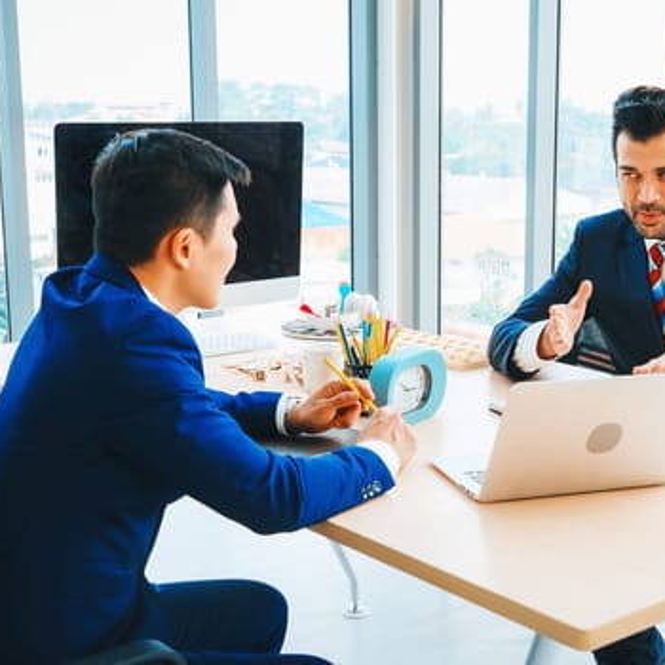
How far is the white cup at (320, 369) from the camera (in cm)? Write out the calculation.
Endpoints: (311, 342), (311, 394)
True size ~ 9.2 cm
Size in the image = 394 - 342 = 52 px
Focal length ~ 1170 px
Distance = focal length * true size / size in the image = 1170 * 9.2 / 52 = 207.0 cm
